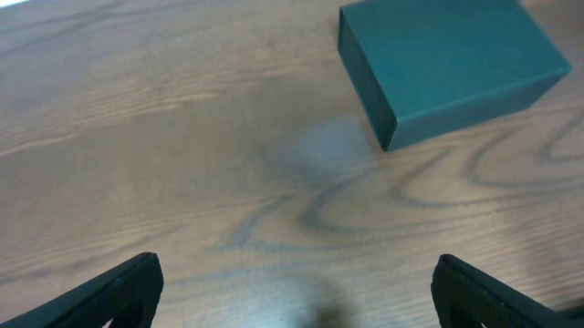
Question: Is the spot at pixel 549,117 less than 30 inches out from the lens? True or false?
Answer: true

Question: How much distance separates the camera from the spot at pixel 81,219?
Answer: 15.5 inches

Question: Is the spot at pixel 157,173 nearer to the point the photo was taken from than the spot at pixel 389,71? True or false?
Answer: false

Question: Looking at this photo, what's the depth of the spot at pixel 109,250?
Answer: 14.7 inches

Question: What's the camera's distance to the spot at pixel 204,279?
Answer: 13.8 inches

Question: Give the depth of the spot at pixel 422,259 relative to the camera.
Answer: 13.2 inches

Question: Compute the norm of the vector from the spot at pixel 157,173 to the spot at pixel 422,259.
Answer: 14.0 inches

